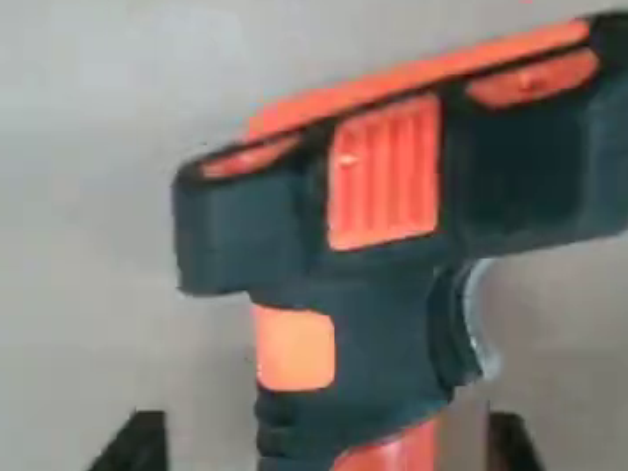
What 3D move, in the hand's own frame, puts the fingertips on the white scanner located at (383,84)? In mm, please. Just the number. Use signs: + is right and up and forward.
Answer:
Not in view
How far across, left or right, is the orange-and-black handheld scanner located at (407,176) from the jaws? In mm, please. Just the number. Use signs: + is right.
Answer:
+16
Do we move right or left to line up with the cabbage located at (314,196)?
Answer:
Not visible
